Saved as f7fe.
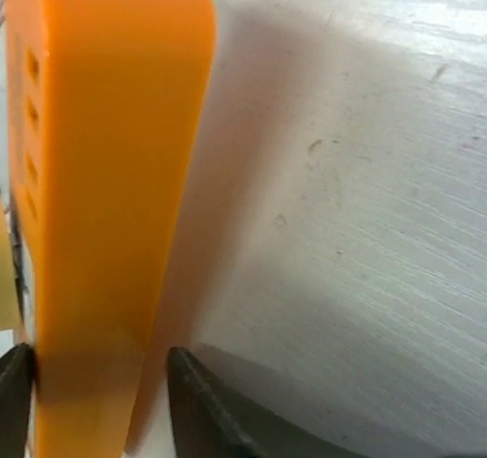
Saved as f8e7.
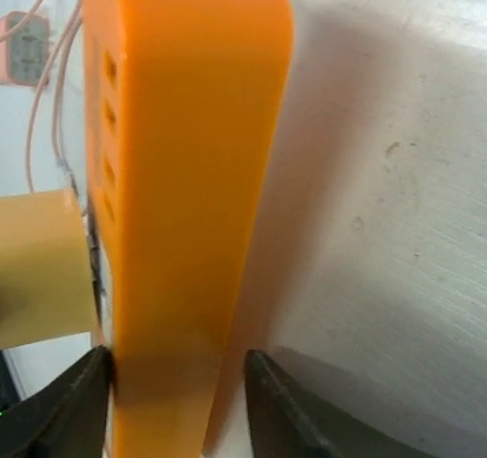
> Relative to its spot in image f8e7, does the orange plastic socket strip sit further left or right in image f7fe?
left
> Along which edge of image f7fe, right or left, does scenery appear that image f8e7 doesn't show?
right
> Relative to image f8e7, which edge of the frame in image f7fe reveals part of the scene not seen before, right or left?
right
